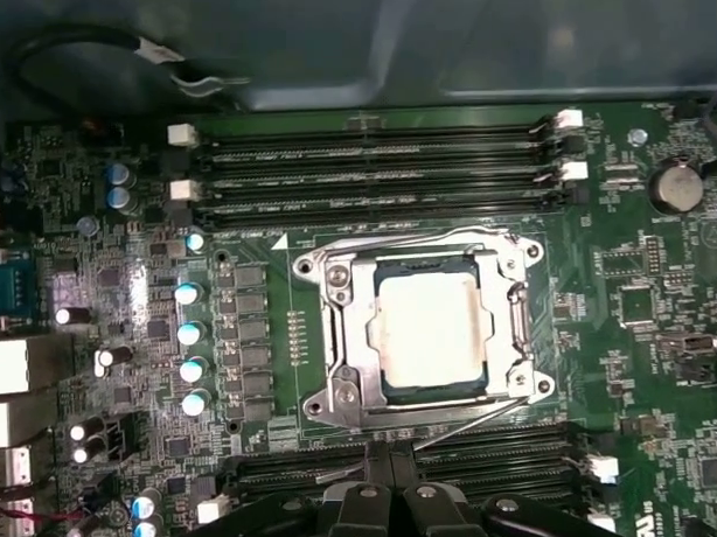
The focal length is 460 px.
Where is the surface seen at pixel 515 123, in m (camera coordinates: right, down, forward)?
(0.066, -0.061, 0.194)

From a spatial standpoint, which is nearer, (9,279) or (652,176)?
(9,279)

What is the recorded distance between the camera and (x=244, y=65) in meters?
0.160

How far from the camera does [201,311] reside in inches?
7.12

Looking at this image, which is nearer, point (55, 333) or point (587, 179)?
point (55, 333)

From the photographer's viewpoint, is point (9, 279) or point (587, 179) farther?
point (587, 179)

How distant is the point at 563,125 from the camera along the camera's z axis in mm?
180

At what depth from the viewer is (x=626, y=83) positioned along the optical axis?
0.620 feet

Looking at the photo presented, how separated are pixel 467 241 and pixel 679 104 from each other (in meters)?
0.117

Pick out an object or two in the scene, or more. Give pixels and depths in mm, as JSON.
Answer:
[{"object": "socket", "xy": [336, 333], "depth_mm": 181}, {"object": "cpu", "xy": [430, 327], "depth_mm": 180}]

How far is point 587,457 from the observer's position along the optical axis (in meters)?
0.177

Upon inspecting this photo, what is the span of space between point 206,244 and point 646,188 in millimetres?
188

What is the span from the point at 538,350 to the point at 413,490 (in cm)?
10.5

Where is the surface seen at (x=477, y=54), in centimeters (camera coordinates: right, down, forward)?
(4.0, -7.3, 15.8)

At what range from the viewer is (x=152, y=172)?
0.598ft

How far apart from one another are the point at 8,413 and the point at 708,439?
10.68 inches

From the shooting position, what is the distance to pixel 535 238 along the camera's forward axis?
19.5 centimetres

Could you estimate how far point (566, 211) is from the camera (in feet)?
0.647
